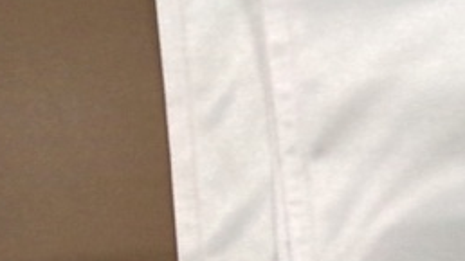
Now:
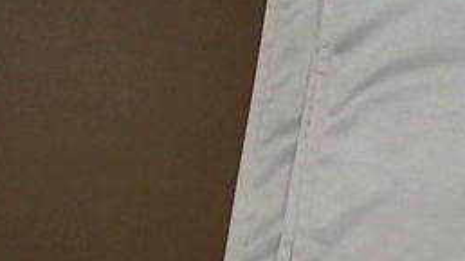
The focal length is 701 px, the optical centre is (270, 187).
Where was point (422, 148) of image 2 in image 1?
out of view
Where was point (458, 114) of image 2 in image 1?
out of view
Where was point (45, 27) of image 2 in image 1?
out of view
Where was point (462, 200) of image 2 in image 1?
out of view
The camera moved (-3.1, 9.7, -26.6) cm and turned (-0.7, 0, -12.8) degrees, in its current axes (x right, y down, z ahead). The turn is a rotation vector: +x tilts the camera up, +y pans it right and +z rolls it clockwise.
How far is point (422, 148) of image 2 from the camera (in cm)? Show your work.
Match in image 1: out of view, so can't triangulate
Estimated depth ≈ 57.2 cm
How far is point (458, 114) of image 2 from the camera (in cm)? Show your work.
Match in image 1: out of view, so can't triangulate
Estimated depth ≈ 56.9 cm
